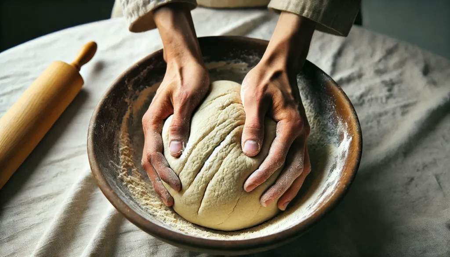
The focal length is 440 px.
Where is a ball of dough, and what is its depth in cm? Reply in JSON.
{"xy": [219, 165], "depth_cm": 58.1}
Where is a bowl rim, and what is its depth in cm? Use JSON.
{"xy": [202, 240], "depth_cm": 48.4}
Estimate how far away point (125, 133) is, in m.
0.654
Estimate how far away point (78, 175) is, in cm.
67.9
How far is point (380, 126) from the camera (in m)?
0.735
